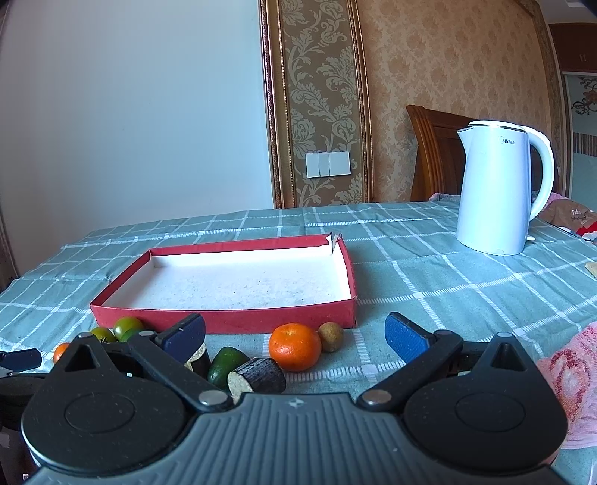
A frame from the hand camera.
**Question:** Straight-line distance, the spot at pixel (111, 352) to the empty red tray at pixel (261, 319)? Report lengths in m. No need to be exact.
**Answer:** ~0.19 m.

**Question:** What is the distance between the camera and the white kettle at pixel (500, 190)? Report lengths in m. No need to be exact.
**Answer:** ~0.37 m.

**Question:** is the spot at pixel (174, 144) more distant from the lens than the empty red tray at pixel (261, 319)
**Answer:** Yes.

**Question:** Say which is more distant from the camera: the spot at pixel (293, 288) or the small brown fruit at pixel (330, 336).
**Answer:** The spot at pixel (293, 288).

